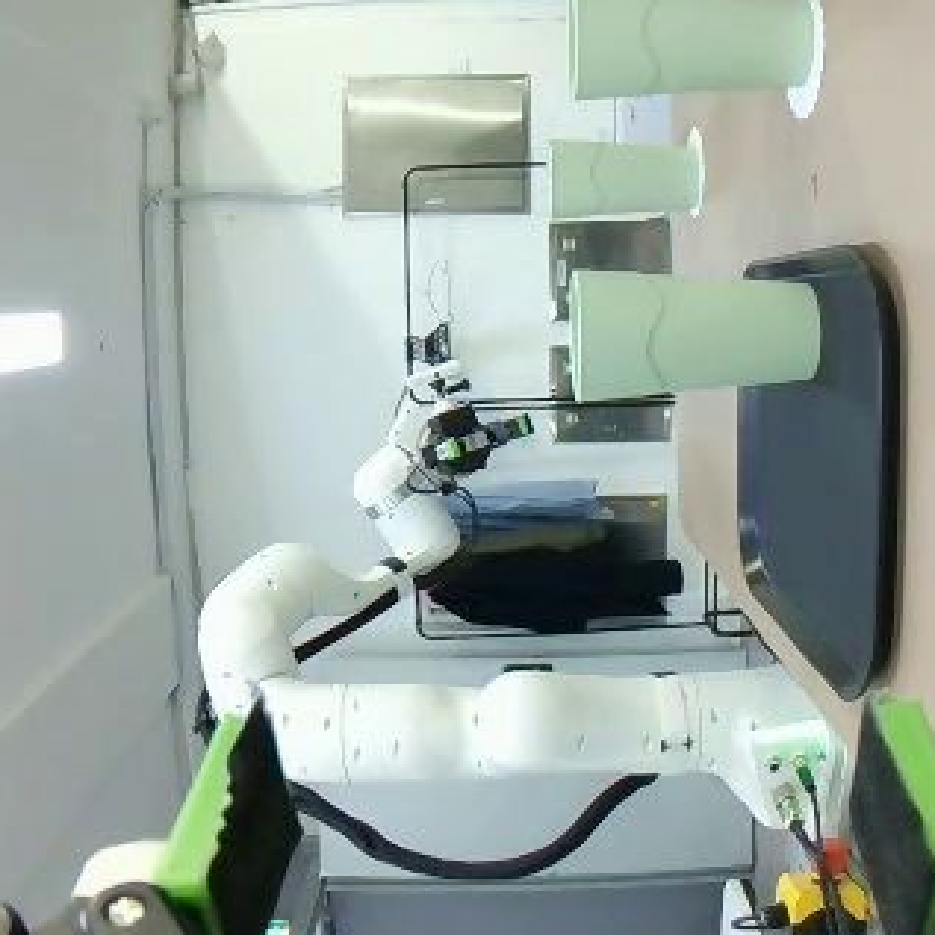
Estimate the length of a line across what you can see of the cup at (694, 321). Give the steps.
Real size ≈ 6.9 cm
Opposite edges: (694, 278), (694, 387)
Size in pixels = 387 - 278 = 109 px
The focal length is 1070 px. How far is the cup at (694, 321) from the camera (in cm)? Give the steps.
Depth = focal length * real size / size in pixels = 1070 * 6.9 / 109 = 67.7 cm
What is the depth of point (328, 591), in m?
1.338
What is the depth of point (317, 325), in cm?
434.2
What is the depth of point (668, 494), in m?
4.425
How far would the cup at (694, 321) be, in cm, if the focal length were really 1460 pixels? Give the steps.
Depth = focal length * real size / size in pixels = 1460 * 6.9 / 109 = 92.4 cm
